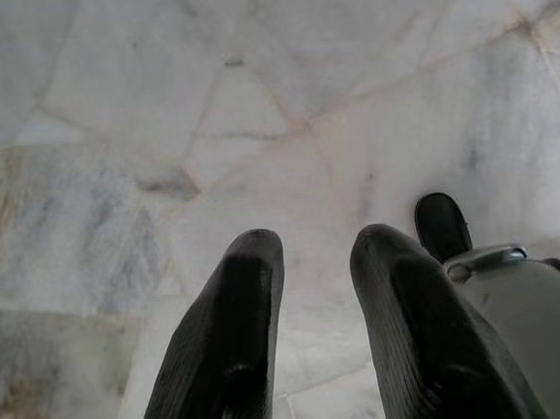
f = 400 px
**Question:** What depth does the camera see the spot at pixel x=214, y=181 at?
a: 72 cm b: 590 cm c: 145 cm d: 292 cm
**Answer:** a

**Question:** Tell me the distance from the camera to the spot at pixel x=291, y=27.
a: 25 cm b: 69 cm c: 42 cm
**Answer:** b

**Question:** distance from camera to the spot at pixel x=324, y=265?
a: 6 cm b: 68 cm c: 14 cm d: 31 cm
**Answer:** b

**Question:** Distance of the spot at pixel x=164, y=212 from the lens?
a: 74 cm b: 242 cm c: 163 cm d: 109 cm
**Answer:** a

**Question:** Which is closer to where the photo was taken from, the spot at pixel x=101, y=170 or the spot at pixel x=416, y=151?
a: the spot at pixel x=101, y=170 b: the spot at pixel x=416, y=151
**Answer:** b

